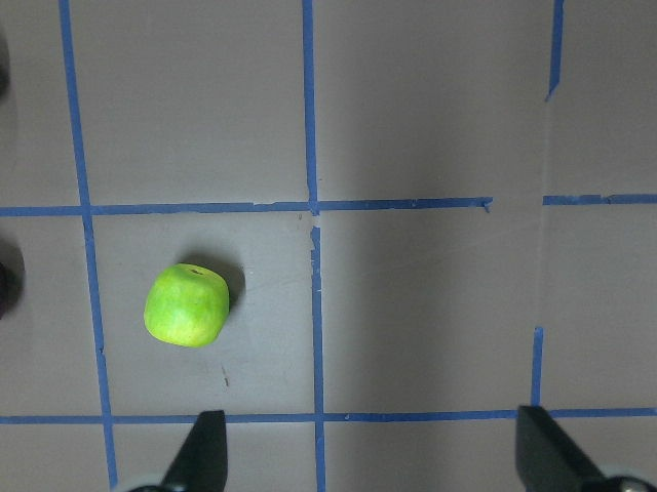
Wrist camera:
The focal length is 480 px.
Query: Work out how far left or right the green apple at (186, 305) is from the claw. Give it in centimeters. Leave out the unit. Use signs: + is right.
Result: -14.9
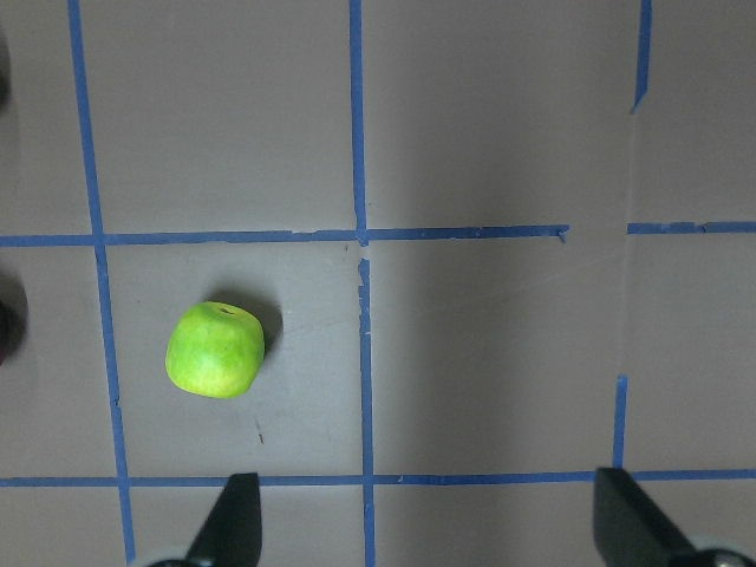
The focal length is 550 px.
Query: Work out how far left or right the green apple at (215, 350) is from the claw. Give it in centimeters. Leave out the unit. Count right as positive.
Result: -14.7
